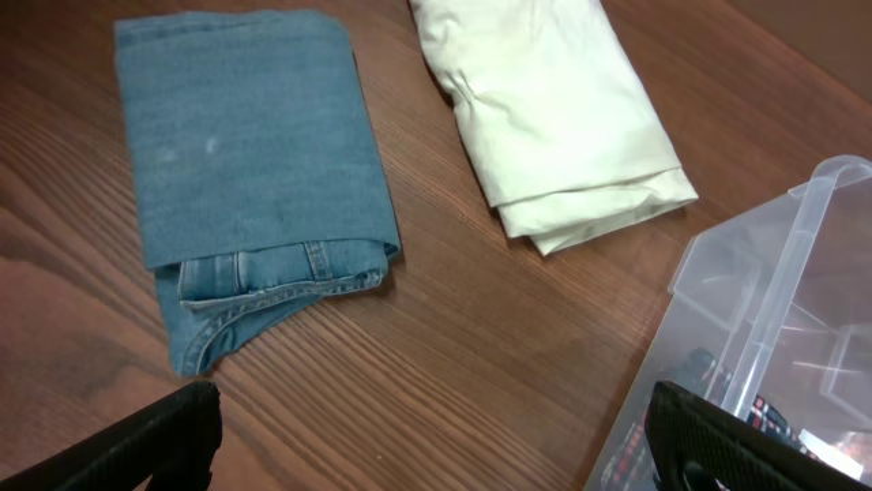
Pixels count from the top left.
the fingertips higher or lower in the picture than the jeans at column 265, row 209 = lower
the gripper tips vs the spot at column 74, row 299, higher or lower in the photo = lower
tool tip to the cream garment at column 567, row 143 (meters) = 0.31
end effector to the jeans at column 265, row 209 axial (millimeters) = 217
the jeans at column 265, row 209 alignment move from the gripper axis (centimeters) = left: 12 and down: 4
